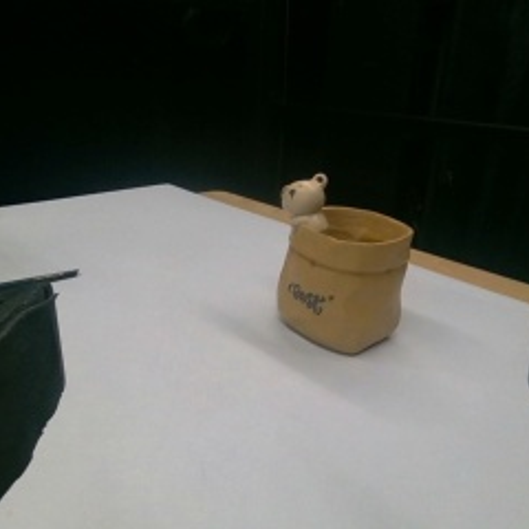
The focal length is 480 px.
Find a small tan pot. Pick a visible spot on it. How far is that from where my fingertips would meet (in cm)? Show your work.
Where the fingertips would meet: at (288, 292), depth ≈ 11.2 cm
Small tan pot: at (342, 270), depth ≈ 28.8 cm
Ahead = object depth − fingertip depth = 28.8 − 11.2 = 17.6 cm
Right of the fingertips ≈ 4.6 cm
Down from the fingertips ≈ -0.3 cm
Straight-line distance = √(ahead² + right² + down²) = √(17.6² + 4.6² + (-0.3)²) = 18.2 cm
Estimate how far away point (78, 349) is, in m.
0.304
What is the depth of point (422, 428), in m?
0.249
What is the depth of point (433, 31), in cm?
149.5
